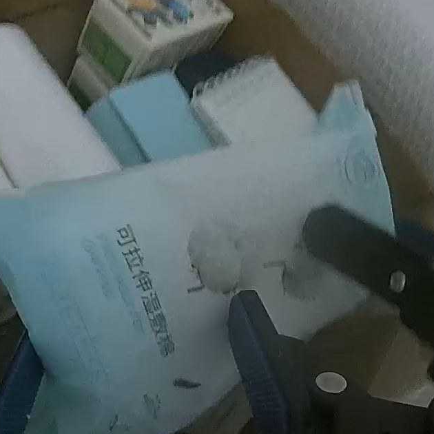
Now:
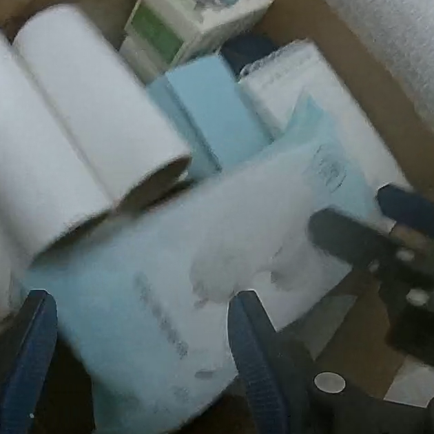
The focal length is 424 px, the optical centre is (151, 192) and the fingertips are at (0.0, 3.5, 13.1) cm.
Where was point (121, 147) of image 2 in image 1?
[49, 168]
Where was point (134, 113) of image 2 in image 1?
[67, 132]
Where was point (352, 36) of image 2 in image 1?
[316, 51]
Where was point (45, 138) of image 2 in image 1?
out of view
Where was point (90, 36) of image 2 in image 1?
[27, 53]
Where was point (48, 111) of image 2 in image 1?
out of view
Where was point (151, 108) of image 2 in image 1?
[86, 127]
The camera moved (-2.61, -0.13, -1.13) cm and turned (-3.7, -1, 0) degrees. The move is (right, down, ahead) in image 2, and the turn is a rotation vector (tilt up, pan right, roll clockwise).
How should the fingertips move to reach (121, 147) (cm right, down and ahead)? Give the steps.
Match in image 1: (49, 168)
Lens distortion: small
Corrected for the turn = (49, 168) rotated by (3.7, 1, 0) degrees = (56, 141)
Disparity in x = 56 - 121 = -65 px
Pixels from centre = 56 - 151 = -95 px
Depth = (focal length * move right - pixels from centre * move ahead) / disparity = (424 * (-2.61) - (-95) * (-1.13)) / (-65) = (-1106.64 - 107.35) / (-65) = -1213.99 / (-65) = 18.7 cm
Right of the camera = (x - centre x) * depth / focal length = (121 - 151) * 18.7 / 424 = -1.3 cm
Down from the camera = (y - centre y) * depth / focal length = (147 - 192) * 18.7 / 424 = -2.0 cm
Offset = (right, down, depth) - fingertips = (-1.3, -2.0, 18.7) - (0.0, 3.5, 13.1) = (-1.3, -5.5, 5.6) cm
Between the fingers? no
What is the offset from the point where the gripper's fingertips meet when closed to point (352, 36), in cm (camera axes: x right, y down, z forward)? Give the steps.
Match in image 1: (316, 51)
Lens distortion: too large to triangulate
Depth by eye ~ 25.5 cm
Right of the camera ~ 13.9 cm
Down from the camera ~ -10.8 cm
Offset = (right, down, depth) - fingertips = (13.9, -10.8, 25.5) - (0.0, 3.5, 13.1) = (13.9, -14.3, 12.4) cm
Between the fingers? no
